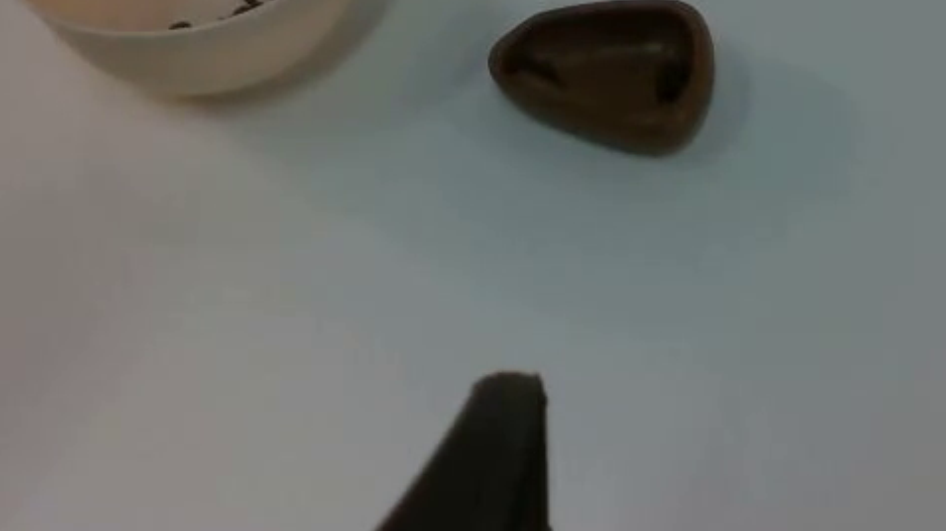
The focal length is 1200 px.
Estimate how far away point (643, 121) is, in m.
0.48
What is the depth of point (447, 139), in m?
0.51
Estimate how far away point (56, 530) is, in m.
0.40
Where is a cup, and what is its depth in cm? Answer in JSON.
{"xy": [607, 72], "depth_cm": 51.5}
